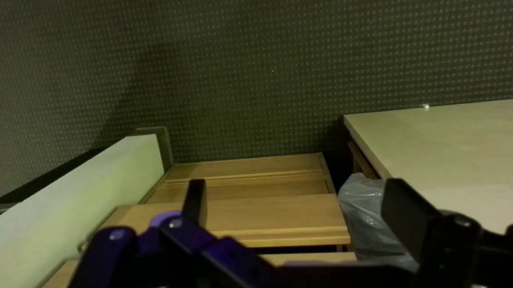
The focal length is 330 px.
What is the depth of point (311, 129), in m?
1.326
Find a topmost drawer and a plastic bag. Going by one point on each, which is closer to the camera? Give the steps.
Topmost drawer: at (302, 163), depth ~ 126.9 cm
Plastic bag: at (378, 246), depth ~ 82.4 cm
Depths: 82.4 < 126.9
Closer: plastic bag
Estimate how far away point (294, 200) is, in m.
0.845
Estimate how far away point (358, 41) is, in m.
1.189
